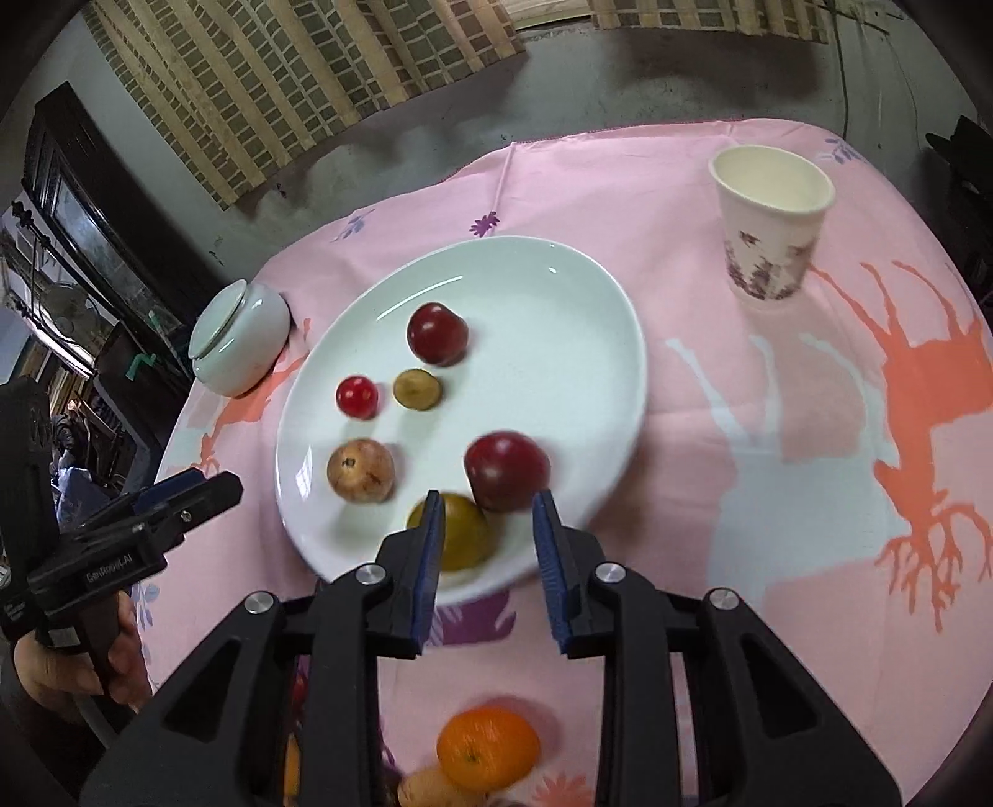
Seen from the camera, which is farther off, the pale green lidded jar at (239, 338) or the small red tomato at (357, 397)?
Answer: The pale green lidded jar is deeper.
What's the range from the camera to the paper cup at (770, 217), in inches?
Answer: About 5.0in from the camera.
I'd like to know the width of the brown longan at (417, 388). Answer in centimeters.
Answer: I'd say 3.2cm.
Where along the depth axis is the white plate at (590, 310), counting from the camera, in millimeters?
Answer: Its depth is about 218mm.
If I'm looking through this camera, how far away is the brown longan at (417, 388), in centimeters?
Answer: It's 23.5cm away.
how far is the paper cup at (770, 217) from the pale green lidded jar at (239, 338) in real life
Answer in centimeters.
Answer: I'd say 44.1cm.
